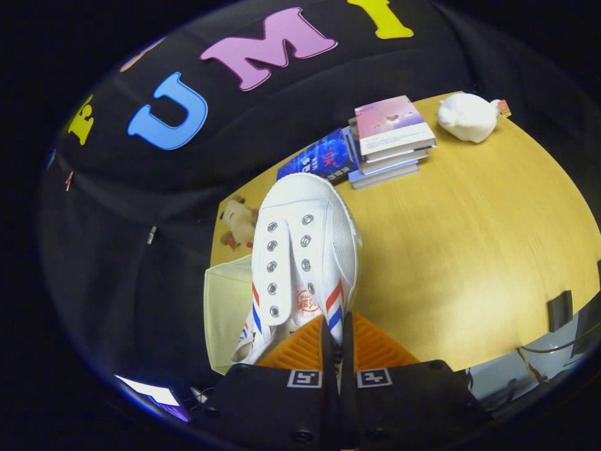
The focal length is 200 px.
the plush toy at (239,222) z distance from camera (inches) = 26.1
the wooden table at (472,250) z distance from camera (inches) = 9.8
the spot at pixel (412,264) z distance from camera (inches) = 12.3
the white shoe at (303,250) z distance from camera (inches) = 5.5
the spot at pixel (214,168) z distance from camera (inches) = 33.3
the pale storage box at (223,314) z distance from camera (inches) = 16.5
